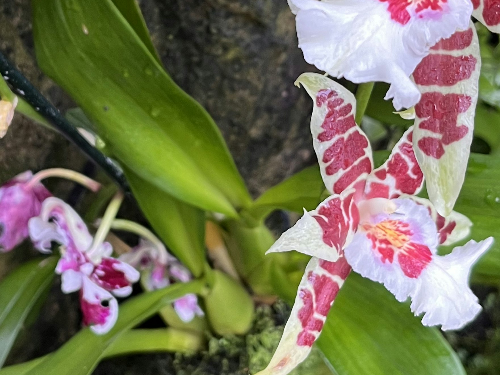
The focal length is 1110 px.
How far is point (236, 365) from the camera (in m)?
0.440
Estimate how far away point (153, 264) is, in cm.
39.9
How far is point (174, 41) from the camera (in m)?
0.419
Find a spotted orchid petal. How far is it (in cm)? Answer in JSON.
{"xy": [446, 116], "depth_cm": 26.6}
